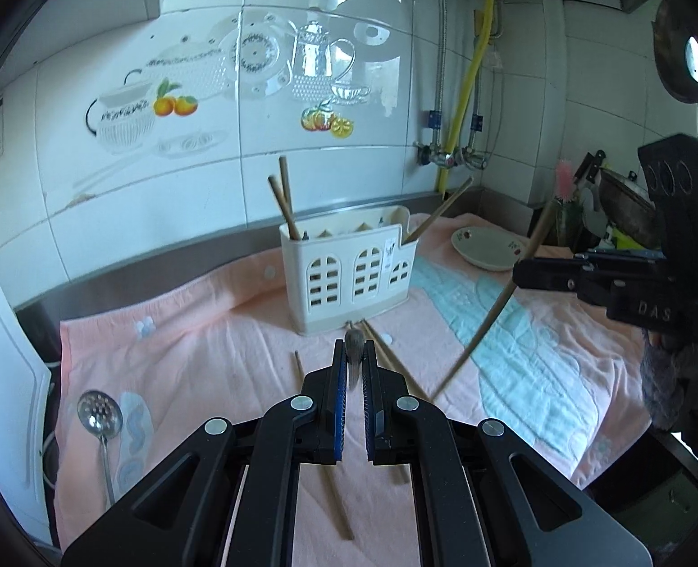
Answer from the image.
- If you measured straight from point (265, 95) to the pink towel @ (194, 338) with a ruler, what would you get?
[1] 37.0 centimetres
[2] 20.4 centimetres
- 1
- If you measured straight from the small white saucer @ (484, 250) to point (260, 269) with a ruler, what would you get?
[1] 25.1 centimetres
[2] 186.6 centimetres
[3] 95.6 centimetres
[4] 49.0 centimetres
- 4
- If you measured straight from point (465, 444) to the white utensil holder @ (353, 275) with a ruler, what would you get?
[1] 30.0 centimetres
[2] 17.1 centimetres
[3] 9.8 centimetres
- 1
